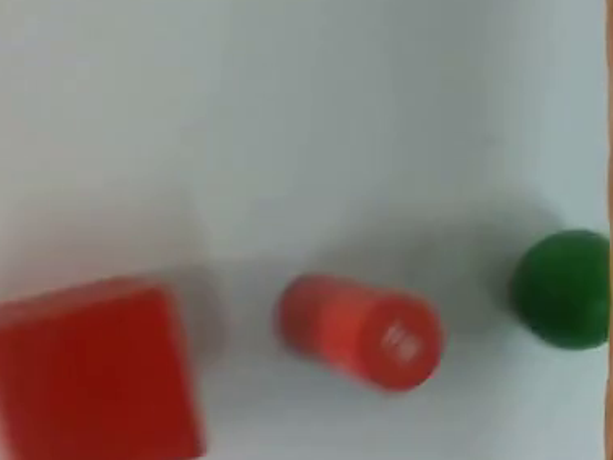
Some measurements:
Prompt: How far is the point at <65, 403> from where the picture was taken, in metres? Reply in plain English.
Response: In camera coordinates, the point at <65, 403> has a depth of 0.259 metres.

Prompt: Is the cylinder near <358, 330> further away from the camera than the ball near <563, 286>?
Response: No

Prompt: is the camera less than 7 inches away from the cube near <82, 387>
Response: No

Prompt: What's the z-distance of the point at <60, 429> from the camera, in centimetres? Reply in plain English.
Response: The distance between the lens and the point at <60, 429> is 25.9 centimetres.

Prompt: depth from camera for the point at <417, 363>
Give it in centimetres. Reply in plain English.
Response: The estimated depth of the point at <417, 363> from the camera is 27.7 centimetres.

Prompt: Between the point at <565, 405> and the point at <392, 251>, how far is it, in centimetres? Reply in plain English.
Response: A string stretched from the point at <392, 251> to the point at <565, 405> would measure 9.9 centimetres.

